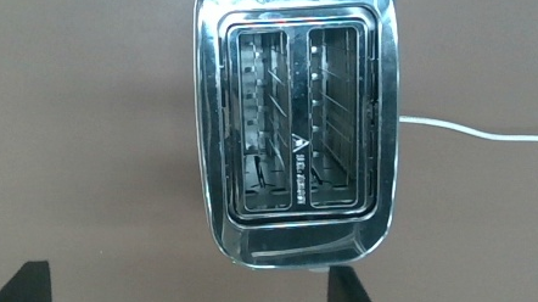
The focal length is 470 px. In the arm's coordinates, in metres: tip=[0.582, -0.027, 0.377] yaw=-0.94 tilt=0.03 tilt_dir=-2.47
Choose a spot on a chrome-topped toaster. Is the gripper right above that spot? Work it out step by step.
Chrome-topped toaster: pixel (297, 116)
Going straight down, the gripper lands at: (207, 143)
Offset right in the image ~ 0.069 m
Offset up in the image ~ 0.020 m
Image right, in the arm's axes = (cos(yaw), sin(yaw)) = (cos(-0.94), sin(-0.94)) = (0.590, -0.808)
Image up, in the arm's axes = (-sin(yaw), cos(yaw)) = (0.808, 0.590)
Move = offset right * image right + offset up * image up = 0.069 * (0.590, -0.808) + 0.020 * (0.808, 0.590) = (0.057, -0.044) m
New position = tip + move = (0.582, -0.027) + (0.057, -0.044) = (0.639, -0.071) m
Distance to move = sqrt(0.057**2 + (-0.044)**2) = 0.072 m
Lined up (within 0.02 m)? 0.072 >= 0.02, so no
